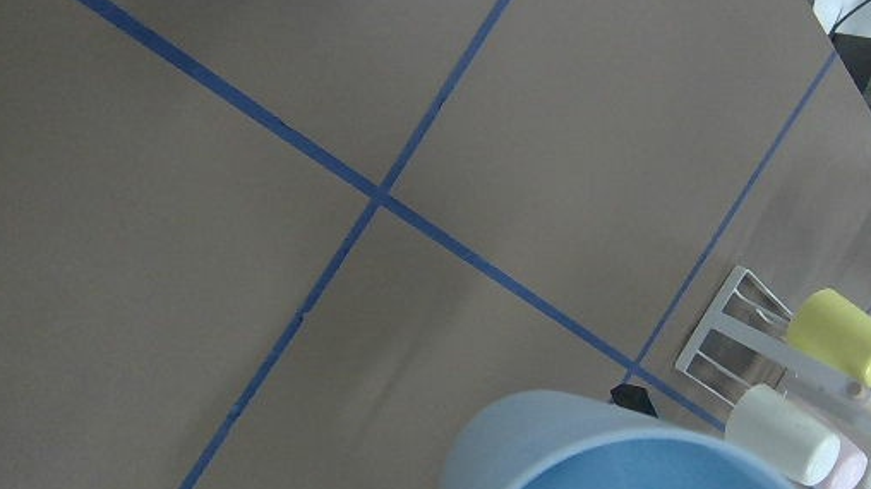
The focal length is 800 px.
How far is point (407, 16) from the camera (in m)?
0.55
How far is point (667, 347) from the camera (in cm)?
84.1
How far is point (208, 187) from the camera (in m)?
0.51
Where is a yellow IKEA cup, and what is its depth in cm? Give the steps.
Location: (830, 330)
Edge pixels: (830, 365), (865, 312)
Size in the image = √((865 − 830)² + (365 − 312)²) = 64 px
Actual size ≈ 6.5 cm
Depth = focal length × actual size ÷ size in the image = 800 × 6.5 ÷ 64 = 81.2 cm
